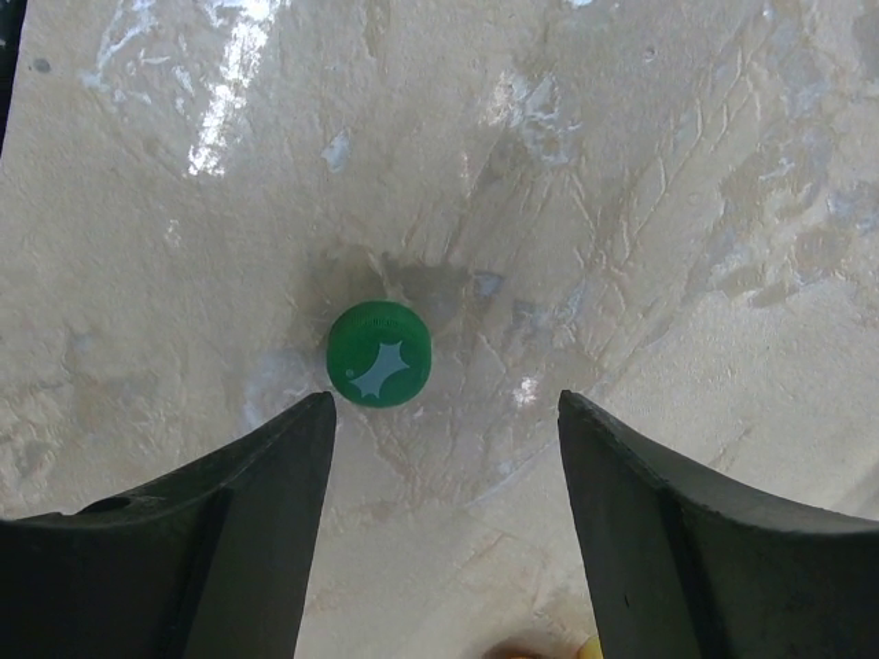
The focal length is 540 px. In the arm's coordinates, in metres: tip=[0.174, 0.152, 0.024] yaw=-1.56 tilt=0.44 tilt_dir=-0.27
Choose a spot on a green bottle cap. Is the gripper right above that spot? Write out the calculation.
Green bottle cap: pixel (379, 339)
Where the gripper would land: (438, 370)
Offset right in the picture ~ -0.017 m
Offset up in the picture ~ 0.016 m
Picture right, in the arm's axes = (cos(yaw), sin(yaw)) = (cos(-1.56), sin(-1.56)) = (0.011, -1.000)
Picture up, in the arm's axes = (-sin(yaw), cos(yaw)) = (1.000, 0.011)
Move = offset right * picture right + offset up * picture up = -0.017 * (0.011, -1.000) + 0.016 * (1.000, 0.011) = (0.016, 0.017) m
Goal = tip + move = (0.174, 0.152) + (0.016, 0.017) = (0.190, 0.169) m
Length of the move = sqrt(0.016**2 + 0.017**2) = 0.023 m
Lined up (within 0.02 m)? 0.023 >= 0.02, so no
